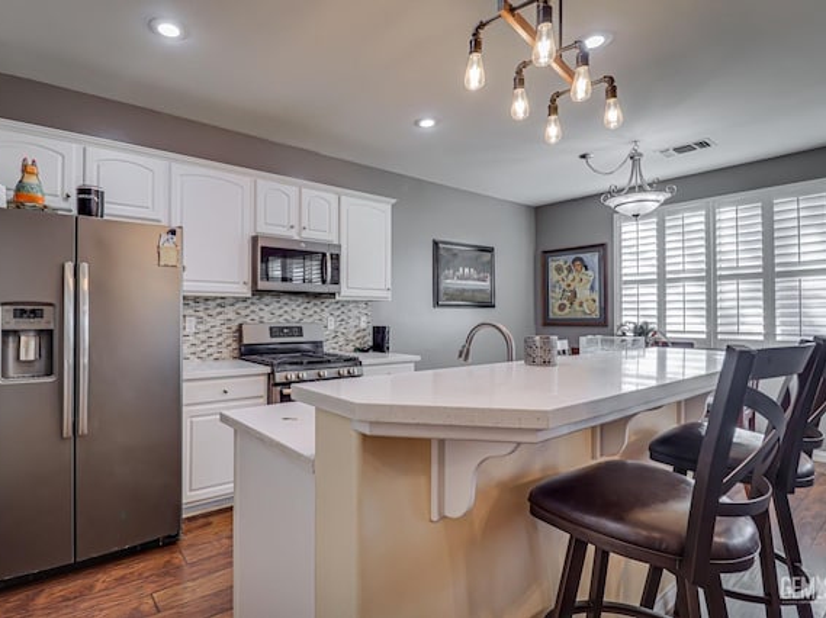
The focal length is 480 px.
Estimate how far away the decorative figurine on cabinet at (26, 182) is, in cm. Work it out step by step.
Edge pixels: (26, 156), (25, 206)
True size: about 23.9 cm
Apparent size = sqrt((26 - 25)^2 + (206 - 156)^2) = 50 px
Distance from the camera = focal length * true size / apparent size = 480 * 23.9 / 50 = 229.4 cm
